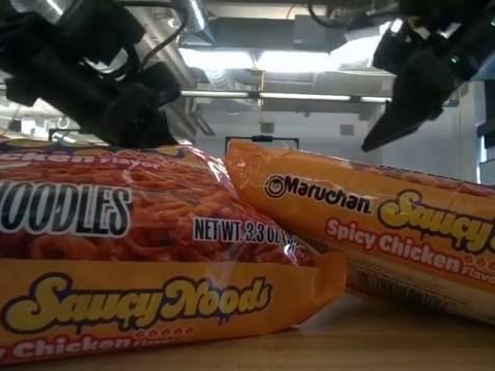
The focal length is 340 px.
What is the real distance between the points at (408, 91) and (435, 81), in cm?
4.3
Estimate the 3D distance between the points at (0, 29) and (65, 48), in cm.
5.5
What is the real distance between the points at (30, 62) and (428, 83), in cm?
40.2
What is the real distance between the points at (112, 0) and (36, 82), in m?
0.116
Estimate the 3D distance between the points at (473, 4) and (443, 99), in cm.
16.0
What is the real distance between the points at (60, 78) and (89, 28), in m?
0.060
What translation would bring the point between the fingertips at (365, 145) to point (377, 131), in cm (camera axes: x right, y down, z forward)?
0.8, -1.4, -2.9
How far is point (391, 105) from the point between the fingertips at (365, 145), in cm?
6.1
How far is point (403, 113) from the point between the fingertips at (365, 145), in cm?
6.1
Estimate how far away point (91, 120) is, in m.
0.357
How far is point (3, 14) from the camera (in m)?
0.342
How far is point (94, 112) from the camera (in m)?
0.354
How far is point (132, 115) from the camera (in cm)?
30.1
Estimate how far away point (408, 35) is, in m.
0.381
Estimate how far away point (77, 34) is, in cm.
34.7
